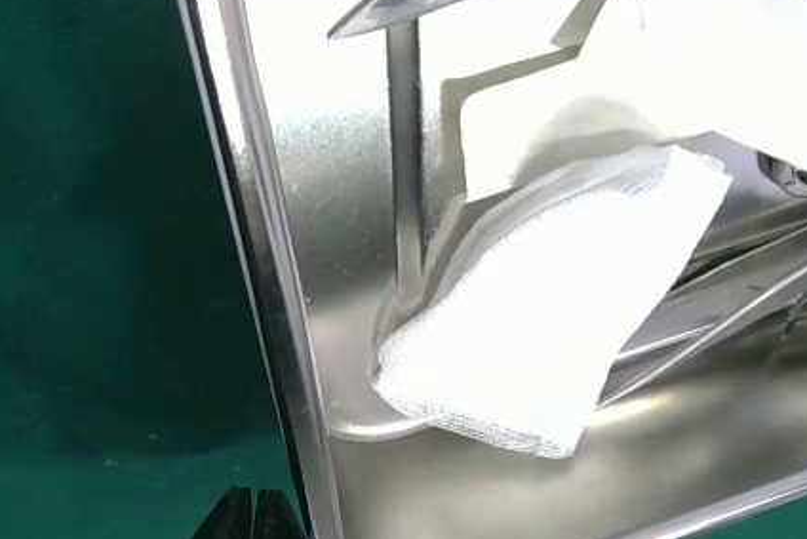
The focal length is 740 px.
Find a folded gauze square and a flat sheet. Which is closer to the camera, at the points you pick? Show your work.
Folded gauze square: pixel (543, 320), depth ≈ 13.8 cm
Flat sheet: pixel (743, 25), depth ≈ 11.7 cm
Compare the depths: 11.7 < 13.8
Closer to the camera: flat sheet
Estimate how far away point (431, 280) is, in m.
0.137
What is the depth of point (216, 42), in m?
0.076
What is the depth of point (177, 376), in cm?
14.1
